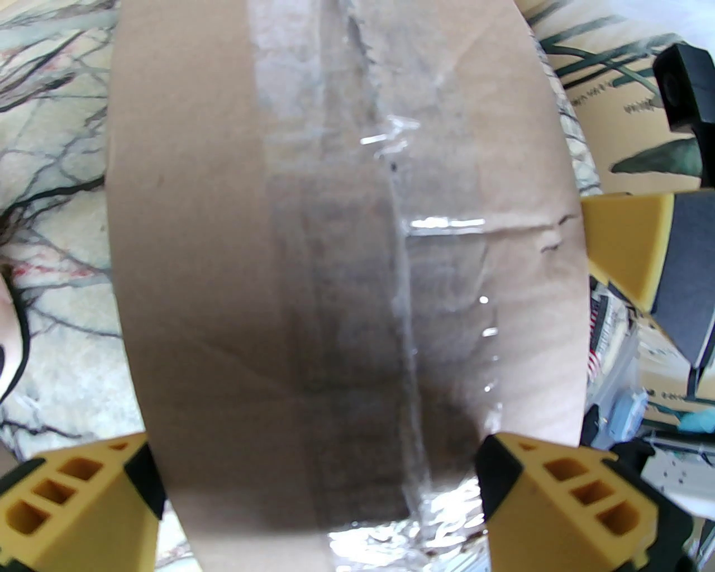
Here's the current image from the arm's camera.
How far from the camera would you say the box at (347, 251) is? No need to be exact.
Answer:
3 in
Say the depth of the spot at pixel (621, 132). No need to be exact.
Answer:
16 in
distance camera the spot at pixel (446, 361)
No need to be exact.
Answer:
4 in
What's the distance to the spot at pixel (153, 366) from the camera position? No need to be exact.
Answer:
3 in
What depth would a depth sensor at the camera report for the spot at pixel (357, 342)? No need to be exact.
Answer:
3 in
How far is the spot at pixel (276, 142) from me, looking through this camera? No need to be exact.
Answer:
3 in
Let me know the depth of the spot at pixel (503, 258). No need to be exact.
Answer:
4 in
